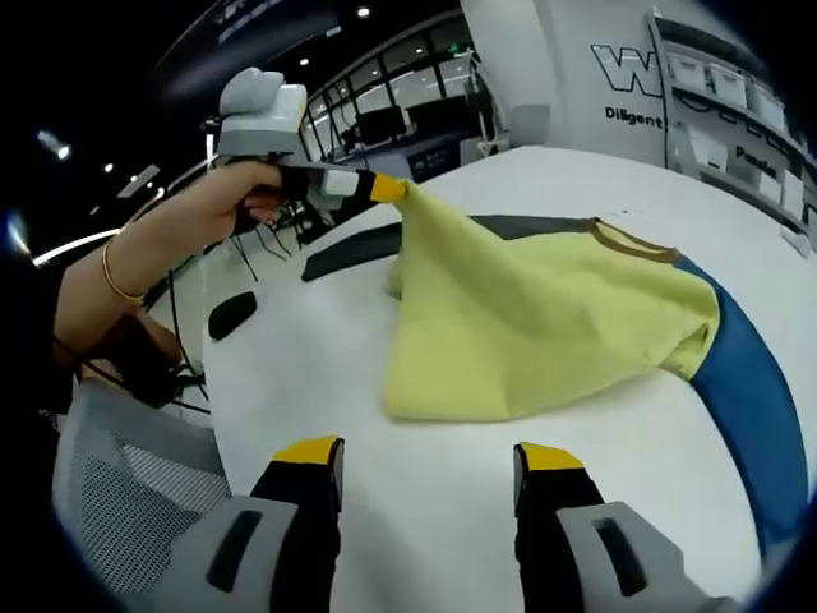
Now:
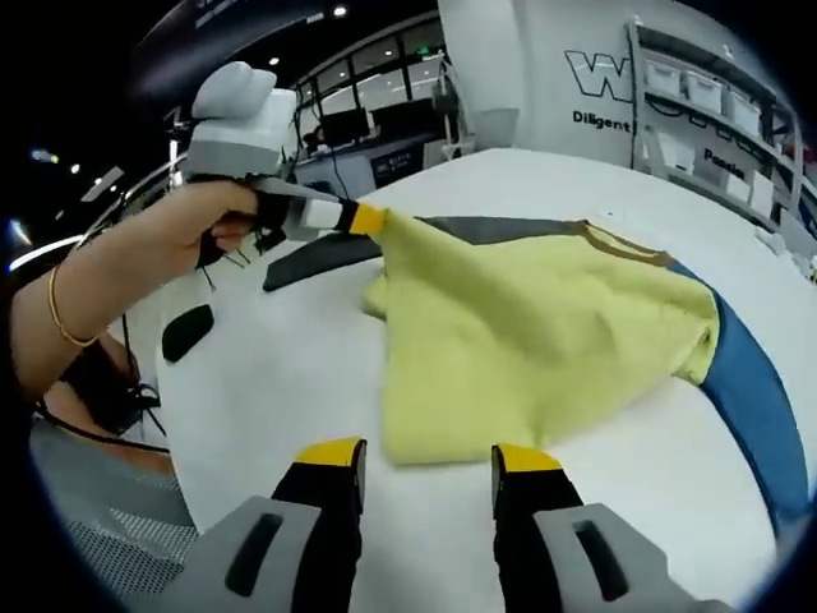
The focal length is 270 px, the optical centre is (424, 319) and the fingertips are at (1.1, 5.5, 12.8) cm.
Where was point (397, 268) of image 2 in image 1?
[413, 243]
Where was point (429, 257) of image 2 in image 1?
[443, 234]
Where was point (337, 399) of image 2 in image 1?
[354, 367]
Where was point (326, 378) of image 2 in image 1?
[347, 351]
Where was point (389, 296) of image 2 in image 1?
[404, 271]
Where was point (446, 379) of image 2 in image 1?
[445, 353]
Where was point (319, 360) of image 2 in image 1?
[344, 336]
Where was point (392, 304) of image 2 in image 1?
[405, 279]
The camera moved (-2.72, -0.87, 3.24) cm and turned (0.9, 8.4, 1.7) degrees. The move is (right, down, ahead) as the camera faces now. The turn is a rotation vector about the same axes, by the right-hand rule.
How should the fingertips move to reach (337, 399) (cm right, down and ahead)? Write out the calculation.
Match in image 1: (354, 367)
Lens distortion: too large to triangulate
Depth: about 17.2 cm
Right of the camera: about -5.9 cm
Down from the camera: about 5.4 cm
From the fingertips = (right, down, depth) - fingertips = (-5.9, 5.4, 17.2) - (1.1, 5.5, 12.8) = (-7.0, -0.1, 4.4) cm
Would the fingertips close on that exact spot? no
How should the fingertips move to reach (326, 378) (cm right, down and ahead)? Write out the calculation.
Match in image 1: (347, 351)
Lens distortion: too large to triangulate
Depth: about 18.8 cm
Right of the camera: about -7.3 cm
Down from the camera: about 4.4 cm
From the fingertips = (right, down, depth) - fingertips = (-7.3, 4.4, 18.8) - (1.1, 5.5, 12.8) = (-8.4, -1.1, 6.0) cm
Would the fingertips close on that exact spot? no
